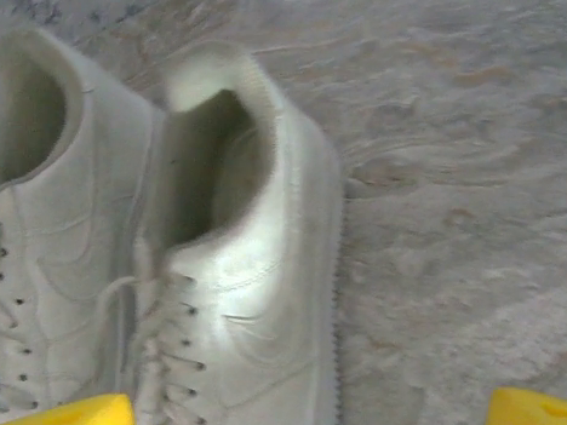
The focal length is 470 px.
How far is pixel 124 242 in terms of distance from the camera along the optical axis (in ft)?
0.93

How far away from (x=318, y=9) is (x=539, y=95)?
166 mm

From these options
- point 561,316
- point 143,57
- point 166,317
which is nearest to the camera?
point 166,317

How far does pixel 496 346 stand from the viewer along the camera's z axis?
23.1 centimetres

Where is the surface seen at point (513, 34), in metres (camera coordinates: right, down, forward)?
(0.140, -0.108, 0.285)

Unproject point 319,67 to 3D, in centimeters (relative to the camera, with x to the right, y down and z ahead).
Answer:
(2.5, -9.9, 32.8)

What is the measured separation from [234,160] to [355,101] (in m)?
0.10

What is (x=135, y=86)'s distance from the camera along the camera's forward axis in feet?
1.27

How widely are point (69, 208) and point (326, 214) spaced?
0.13m

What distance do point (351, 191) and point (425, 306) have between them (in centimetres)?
8.2

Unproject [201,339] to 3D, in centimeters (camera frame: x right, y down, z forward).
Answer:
(-3.4, 5.3, 19.6)

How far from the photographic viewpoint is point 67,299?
251mm

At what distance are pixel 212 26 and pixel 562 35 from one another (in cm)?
24.6

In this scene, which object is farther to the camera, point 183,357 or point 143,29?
point 143,29

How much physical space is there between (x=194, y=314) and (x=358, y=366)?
10.7 centimetres

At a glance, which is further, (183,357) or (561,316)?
(561,316)

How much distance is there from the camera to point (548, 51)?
10.76 inches

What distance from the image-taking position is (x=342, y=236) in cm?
27.9

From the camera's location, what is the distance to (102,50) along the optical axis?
41.6 cm

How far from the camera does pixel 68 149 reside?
252mm

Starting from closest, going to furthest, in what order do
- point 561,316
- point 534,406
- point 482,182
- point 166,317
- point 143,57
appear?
point 534,406 → point 166,317 → point 561,316 → point 482,182 → point 143,57

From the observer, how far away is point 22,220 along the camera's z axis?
237mm
